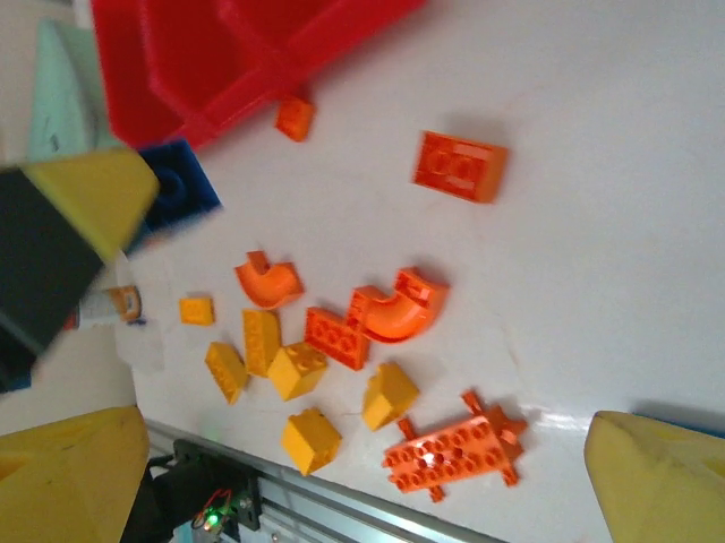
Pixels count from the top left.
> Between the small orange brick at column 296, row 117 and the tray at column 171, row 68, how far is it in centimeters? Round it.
A straight line from the tray at column 171, row 68 to the small orange brick at column 296, row 117 would be 12 cm long.
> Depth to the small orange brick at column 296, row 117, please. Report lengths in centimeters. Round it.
From the lens, the small orange brick at column 296, row 117 is about 36 cm away.
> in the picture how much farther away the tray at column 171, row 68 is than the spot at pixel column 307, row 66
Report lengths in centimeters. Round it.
Measured from the camera, the tray at column 171, row 68 sits behind the spot at pixel column 307, row 66 by 7 cm.
